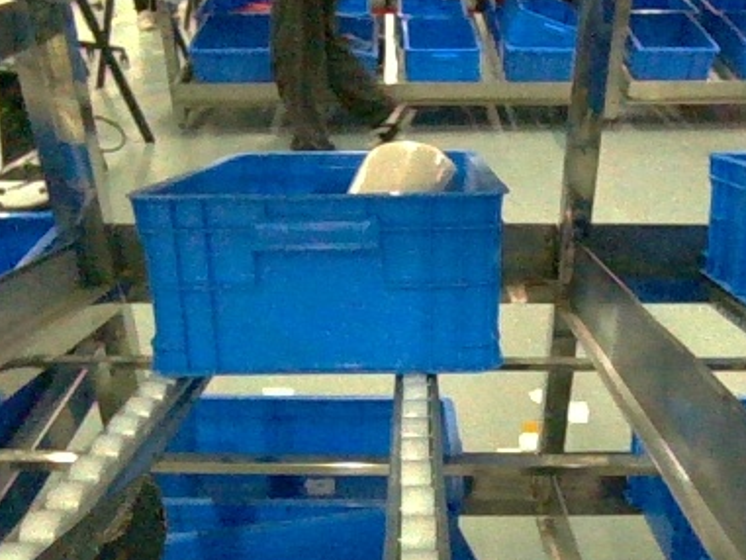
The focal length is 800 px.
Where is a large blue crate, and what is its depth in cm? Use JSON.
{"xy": [282, 273], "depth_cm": 67.3}
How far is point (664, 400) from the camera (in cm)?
69.5
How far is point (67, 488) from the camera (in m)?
0.526
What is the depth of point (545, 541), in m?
1.099
